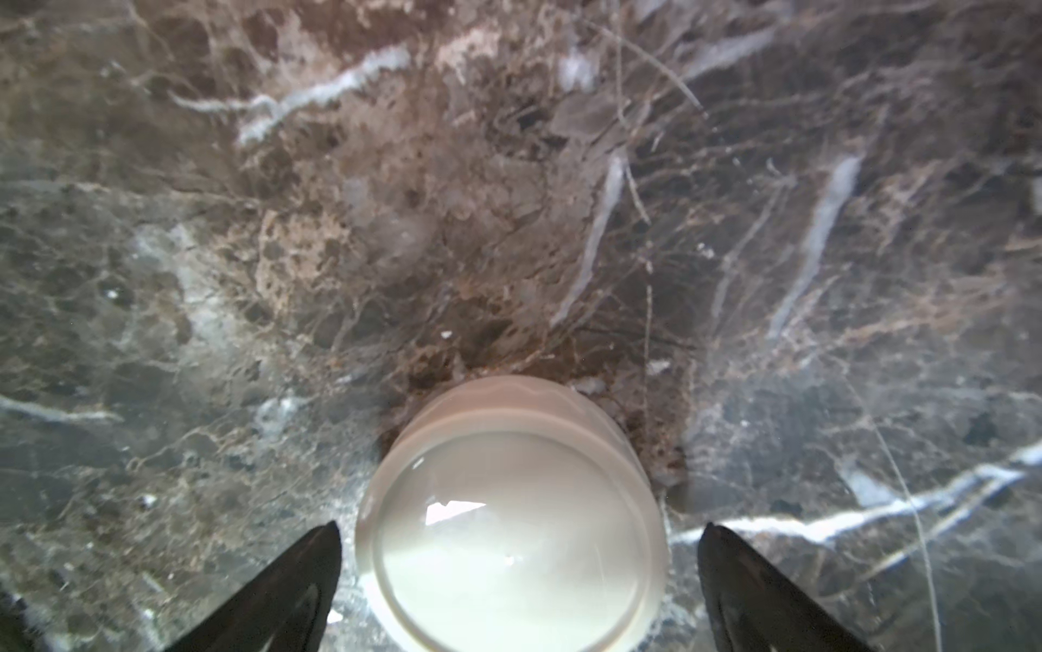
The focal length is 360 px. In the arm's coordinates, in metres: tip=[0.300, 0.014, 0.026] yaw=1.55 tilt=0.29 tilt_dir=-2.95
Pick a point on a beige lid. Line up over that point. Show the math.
Beige lid: pixel (508, 564)
Going straight down, the gripper lands at: (518, 543)
Error right in the image ≈ -0.002 m
Error up in the image ≈ -0.001 m
Image right, in the arm's axes = (cos(yaw), sin(yaw)) = (cos(1.55), sin(1.55)) = (0.021, 1.000)
Image up, in the arm's axes = (-sin(yaw), cos(yaw)) = (-1.000, 0.021)
Move = error right · image right + error up · image up = -0.002 · (0.021, 1.000) + (-0.001) · (-1.000, 0.021) = (0.001, -0.002) m
Target = tip + move = (0.300, 0.014) + (0.001, -0.002) = (0.301, 0.012) m
Length of the move = √(0.001² + (-0.002)²) = 0.002 m
Lined up before the move (within 0.02 m)? 0.002 < 0.02, so yes
